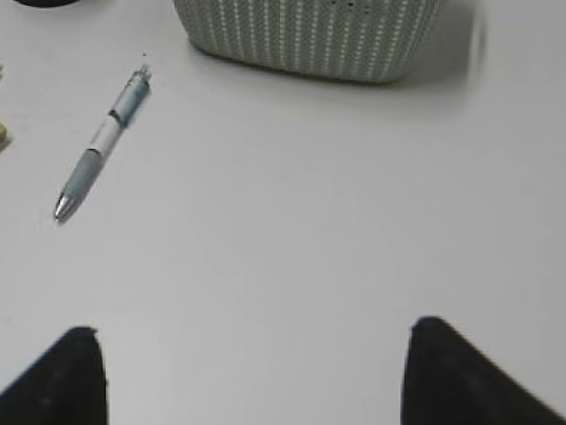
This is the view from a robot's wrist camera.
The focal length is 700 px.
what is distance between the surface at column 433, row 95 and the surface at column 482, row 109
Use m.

0.035 m

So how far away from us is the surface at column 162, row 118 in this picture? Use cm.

48.1 cm

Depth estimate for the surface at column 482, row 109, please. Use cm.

49.3 cm

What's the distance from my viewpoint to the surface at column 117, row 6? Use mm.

561 mm

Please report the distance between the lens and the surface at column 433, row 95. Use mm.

502 mm

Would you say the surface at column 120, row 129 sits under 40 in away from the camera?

yes

